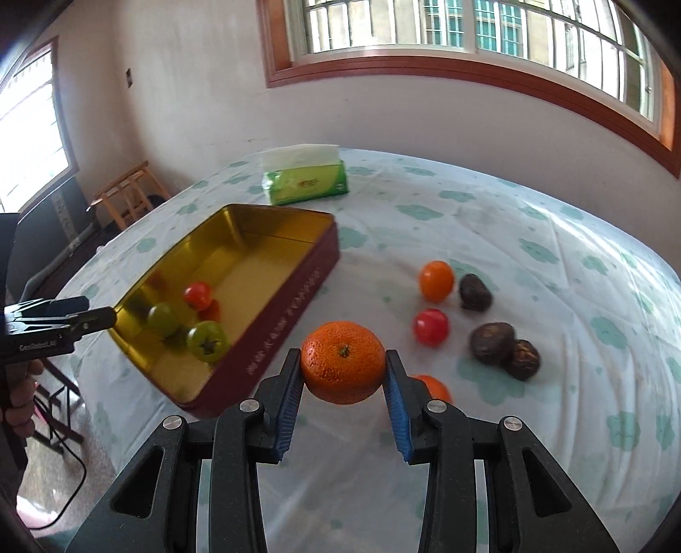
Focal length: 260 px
From where the camera sits, does the point at (335, 139) lie nearer than the point at (437, 391)?

No

Compute the depth of the point at (280, 474) in camera coordinates. In cm, please. No need to be exact. Don't use digits.

Fourteen centimetres

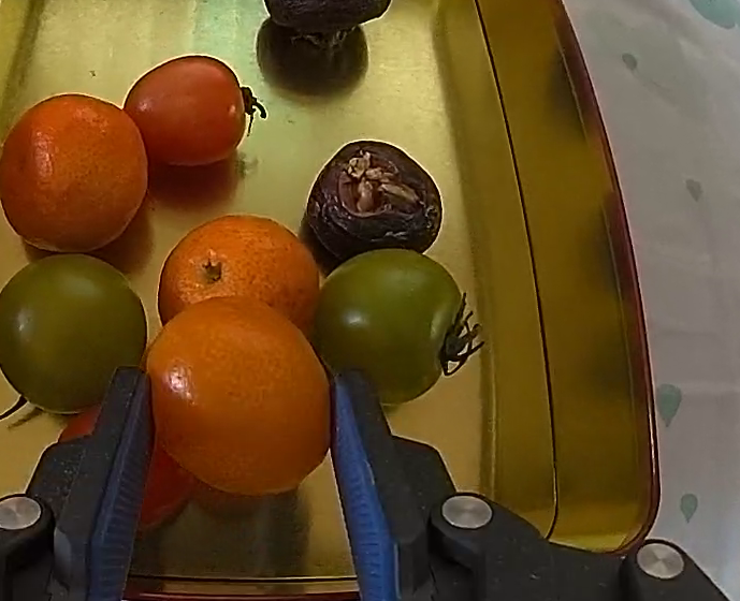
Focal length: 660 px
From where the camera sits, does the point at (370, 303) lie nearer than the point at (258, 173)?

Yes

Compute the depth of the point at (495, 4) in camera coordinates. In cm, please. No need to be exact. Don't use digits.

Twenty-two centimetres

